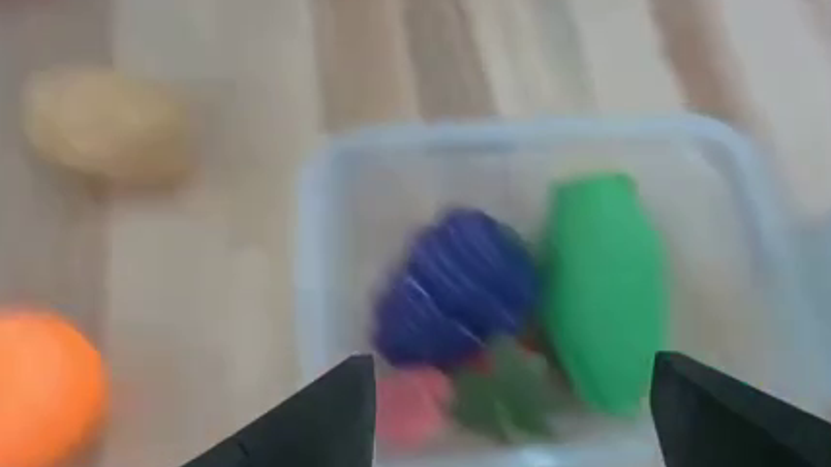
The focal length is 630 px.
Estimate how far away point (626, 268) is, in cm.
22.4
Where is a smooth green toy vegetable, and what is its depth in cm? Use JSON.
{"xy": [603, 295], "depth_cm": 22.1}
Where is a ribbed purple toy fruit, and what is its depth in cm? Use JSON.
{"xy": [458, 291], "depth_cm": 21.1}
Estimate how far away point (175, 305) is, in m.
0.240
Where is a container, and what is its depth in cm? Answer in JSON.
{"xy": [541, 295], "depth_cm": 22.6}
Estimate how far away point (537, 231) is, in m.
0.274
